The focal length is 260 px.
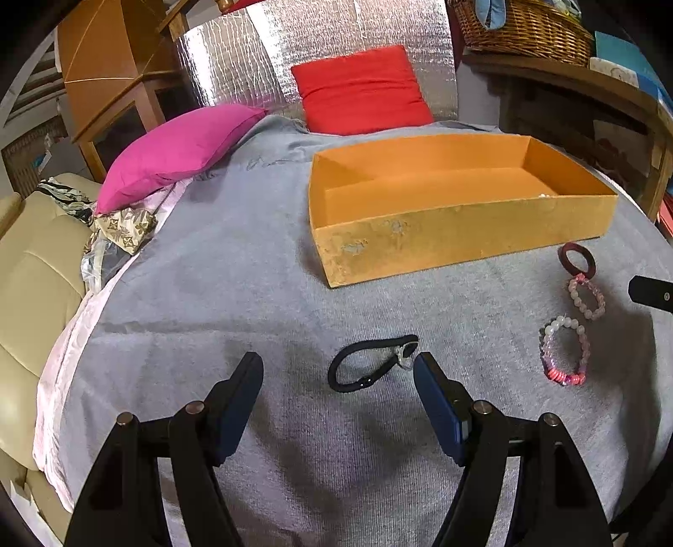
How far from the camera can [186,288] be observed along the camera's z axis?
0.903 ft

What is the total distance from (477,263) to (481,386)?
114mm

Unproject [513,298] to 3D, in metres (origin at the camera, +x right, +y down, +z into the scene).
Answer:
(0.144, 0.008, 0.174)

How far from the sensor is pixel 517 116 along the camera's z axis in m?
0.703

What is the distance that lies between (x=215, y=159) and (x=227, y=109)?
223mm

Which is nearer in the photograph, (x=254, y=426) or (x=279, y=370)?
(x=254, y=426)

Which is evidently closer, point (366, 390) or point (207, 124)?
point (366, 390)

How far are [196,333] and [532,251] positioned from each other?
1.114ft

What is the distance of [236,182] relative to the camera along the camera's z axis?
1.527 feet

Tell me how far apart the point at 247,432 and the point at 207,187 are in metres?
0.497

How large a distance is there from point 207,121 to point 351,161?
0.364 m

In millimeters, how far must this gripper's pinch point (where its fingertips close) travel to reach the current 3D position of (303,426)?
61

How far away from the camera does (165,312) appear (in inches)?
10.00

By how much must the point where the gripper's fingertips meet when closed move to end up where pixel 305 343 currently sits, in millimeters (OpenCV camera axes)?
(-23, 7, 64)

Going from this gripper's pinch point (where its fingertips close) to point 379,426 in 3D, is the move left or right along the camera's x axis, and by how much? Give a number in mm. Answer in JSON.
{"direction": "right", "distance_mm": 27}

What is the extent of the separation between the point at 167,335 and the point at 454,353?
268 millimetres

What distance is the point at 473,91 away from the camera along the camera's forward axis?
720mm

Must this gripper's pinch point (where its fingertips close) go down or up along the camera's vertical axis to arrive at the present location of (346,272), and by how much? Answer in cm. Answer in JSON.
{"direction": "up", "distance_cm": 4.8}

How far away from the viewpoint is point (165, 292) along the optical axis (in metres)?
0.280

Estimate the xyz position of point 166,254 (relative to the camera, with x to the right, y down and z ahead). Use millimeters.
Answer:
(-273, -55, 350)

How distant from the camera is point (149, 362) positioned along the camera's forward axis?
8.10 inches

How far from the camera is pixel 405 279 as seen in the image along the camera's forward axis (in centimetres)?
21.5

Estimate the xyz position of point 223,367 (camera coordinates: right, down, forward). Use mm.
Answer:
(-92, 64, 190)

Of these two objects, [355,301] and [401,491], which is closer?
[401,491]

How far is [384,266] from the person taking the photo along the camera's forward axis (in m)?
0.210

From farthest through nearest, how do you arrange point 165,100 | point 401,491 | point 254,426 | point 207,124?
point 165,100 → point 207,124 → point 254,426 → point 401,491

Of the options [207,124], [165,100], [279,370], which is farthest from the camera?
[165,100]
